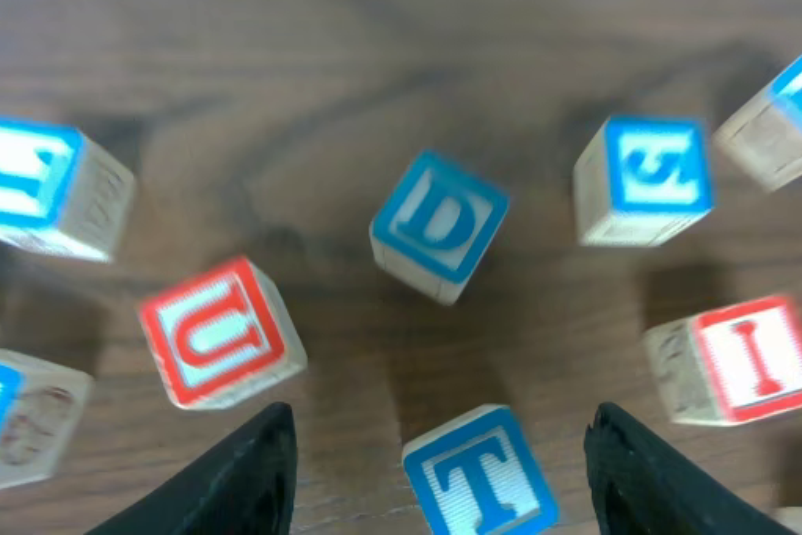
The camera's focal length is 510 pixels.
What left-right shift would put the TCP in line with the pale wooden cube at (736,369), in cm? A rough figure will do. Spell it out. Eight centimetres right
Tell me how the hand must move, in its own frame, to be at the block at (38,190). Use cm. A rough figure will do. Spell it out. Eleven centimetres left; three centimetres up; six centimetres forward
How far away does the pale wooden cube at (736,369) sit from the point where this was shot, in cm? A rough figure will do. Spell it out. Thirteen centimetres
